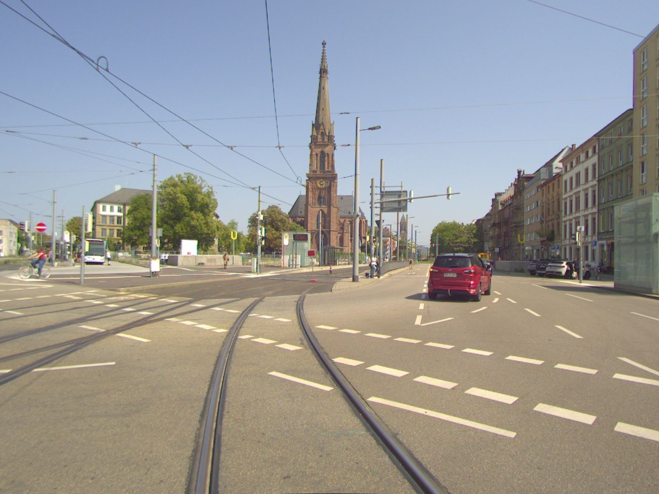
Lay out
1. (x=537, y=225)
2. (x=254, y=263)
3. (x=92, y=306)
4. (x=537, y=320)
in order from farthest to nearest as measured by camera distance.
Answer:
(x=537, y=225), (x=254, y=263), (x=92, y=306), (x=537, y=320)

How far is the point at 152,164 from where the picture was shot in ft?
87.6

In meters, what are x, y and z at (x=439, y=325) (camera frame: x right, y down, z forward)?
(2.23, 1.52, 8.18)

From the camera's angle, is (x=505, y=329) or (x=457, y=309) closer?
(x=505, y=329)

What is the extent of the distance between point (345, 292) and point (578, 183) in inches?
2165

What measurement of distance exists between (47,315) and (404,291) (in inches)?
430

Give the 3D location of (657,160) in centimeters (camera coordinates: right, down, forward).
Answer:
(3046, -774, 3754)

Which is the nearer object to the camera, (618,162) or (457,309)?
(457,309)

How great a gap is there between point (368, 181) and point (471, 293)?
708 inches

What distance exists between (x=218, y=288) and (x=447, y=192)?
18945 mm

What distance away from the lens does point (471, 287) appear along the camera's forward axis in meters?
13.3

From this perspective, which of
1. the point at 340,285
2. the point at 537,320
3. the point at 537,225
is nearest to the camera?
the point at 537,320

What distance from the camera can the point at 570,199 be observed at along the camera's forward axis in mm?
59457

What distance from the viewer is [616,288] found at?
18.1 metres

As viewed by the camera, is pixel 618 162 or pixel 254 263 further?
pixel 618 162

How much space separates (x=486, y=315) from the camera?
928 cm

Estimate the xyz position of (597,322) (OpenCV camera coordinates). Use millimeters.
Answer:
(5926, 1595, 8908)

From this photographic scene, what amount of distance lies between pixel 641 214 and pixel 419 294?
11918 mm

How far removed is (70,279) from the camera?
18.2 meters

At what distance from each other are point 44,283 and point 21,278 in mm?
3446

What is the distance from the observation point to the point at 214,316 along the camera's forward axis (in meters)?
9.01

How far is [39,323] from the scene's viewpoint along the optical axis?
25.6 ft

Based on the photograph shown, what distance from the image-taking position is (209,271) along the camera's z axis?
27.0 metres
